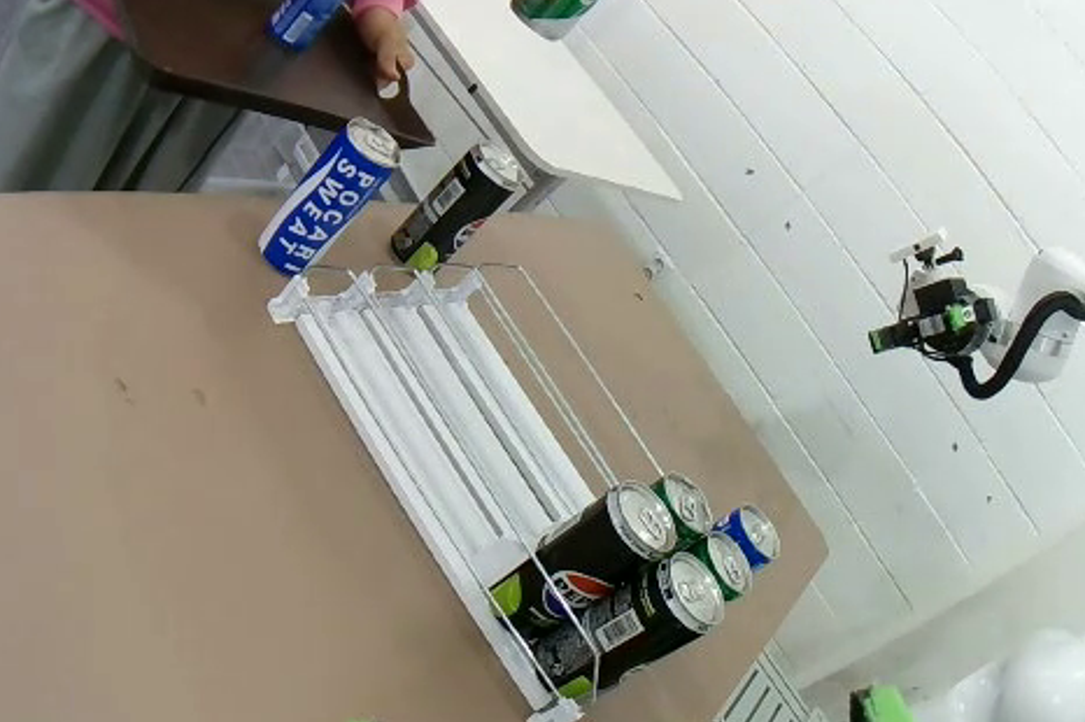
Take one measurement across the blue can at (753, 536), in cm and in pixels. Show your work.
True span ≈ 5.1 cm
Edge pixels: (731, 512), (774, 558)
Apparent span = √((774 − 731)² + (558 − 512)²) = 63 px
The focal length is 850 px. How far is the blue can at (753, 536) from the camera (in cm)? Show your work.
Depth = focal length × true span / apparent span = 850 × 5.1 / 63 = 68.8 cm
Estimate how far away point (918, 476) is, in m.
2.057
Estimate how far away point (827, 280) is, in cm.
207.2
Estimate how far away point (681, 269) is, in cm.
223.0
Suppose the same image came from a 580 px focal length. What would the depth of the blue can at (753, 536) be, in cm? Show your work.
Depth = focal length × true span / apparent span = 580 × 5.1 / 63 = 47.0 cm
